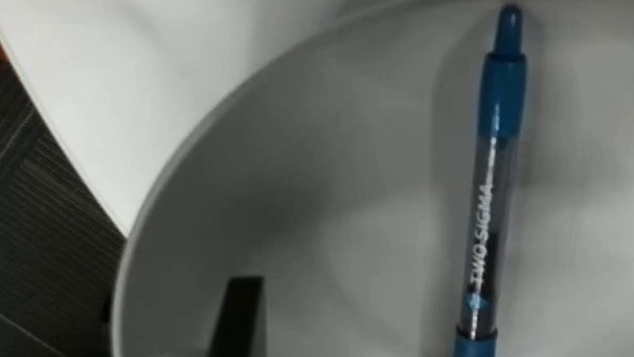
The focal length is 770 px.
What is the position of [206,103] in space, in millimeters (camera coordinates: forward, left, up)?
(214, 31, 21)

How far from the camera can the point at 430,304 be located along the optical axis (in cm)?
23.5

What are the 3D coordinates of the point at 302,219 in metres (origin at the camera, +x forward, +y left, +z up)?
(0.207, 0.004, -0.011)

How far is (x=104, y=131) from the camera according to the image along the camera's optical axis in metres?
0.22

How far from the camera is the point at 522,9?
181mm

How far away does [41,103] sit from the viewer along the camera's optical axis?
0.701ft

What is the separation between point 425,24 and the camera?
182mm

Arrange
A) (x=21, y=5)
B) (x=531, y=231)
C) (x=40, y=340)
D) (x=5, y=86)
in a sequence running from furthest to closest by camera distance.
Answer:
1. (x=40, y=340)
2. (x=5, y=86)
3. (x=531, y=231)
4. (x=21, y=5)

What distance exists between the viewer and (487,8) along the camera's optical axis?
0.18 meters

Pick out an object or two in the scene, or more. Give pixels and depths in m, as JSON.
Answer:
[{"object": "slim pen", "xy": [483, 244], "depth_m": 0.206}, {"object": "bowl", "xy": [612, 155], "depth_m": 0.212}]

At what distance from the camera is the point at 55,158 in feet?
3.31

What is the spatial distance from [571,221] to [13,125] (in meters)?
0.90

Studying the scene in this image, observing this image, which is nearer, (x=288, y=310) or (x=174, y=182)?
(x=174, y=182)

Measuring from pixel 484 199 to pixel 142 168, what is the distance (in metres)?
0.10

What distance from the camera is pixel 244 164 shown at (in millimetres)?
175

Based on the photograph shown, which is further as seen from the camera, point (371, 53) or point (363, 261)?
point (363, 261)
